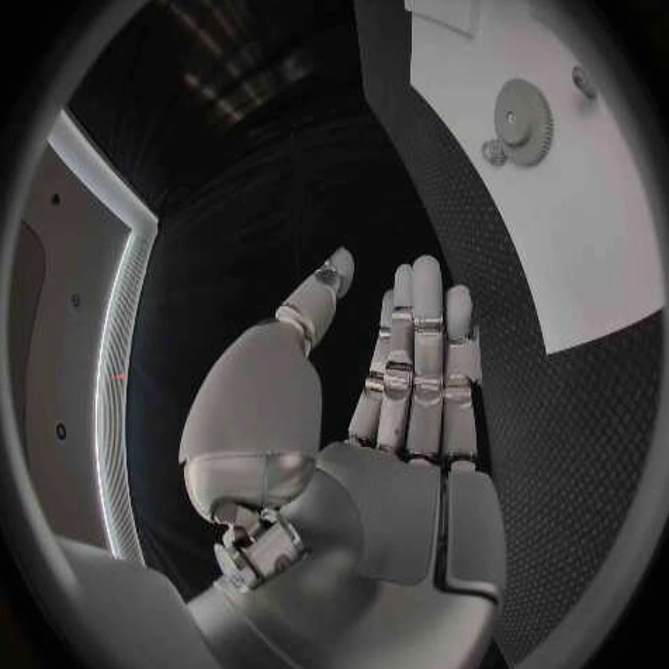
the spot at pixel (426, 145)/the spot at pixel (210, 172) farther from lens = the spot at pixel (210, 172)
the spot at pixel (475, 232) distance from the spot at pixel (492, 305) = 8 centimetres
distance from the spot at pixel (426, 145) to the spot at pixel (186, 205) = 165 centimetres
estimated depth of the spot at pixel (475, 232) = 19 centimetres
